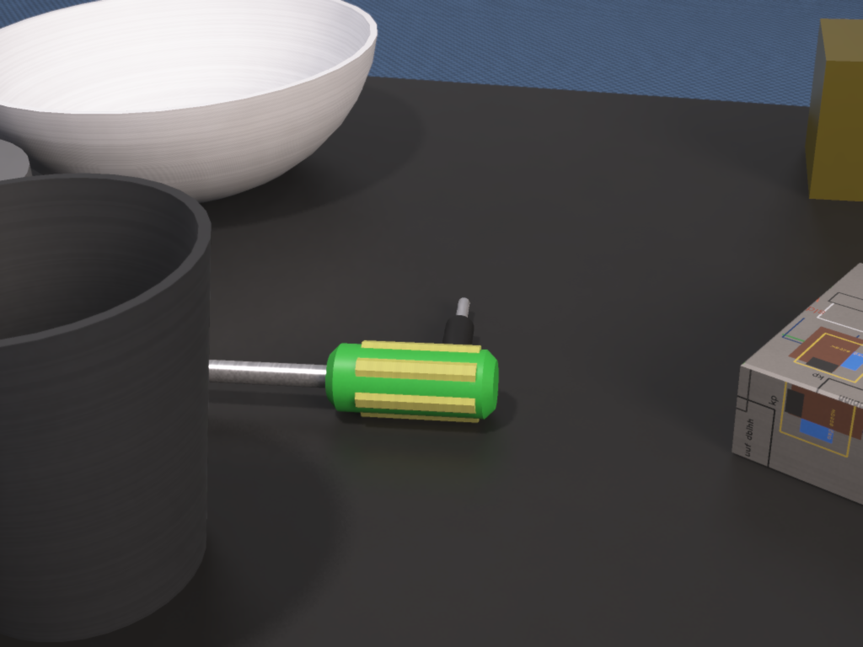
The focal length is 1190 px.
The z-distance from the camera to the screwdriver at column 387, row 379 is 35.7 cm.
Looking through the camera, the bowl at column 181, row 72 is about 60.1 cm away.
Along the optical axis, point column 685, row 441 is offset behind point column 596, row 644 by 6.9 cm.
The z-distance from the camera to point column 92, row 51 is 58.7 cm.
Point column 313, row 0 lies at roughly 57.9 cm from the camera.
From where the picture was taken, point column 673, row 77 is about 254.1 cm away.
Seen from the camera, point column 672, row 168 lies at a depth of 52.9 cm.
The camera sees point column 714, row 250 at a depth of 45.8 cm.
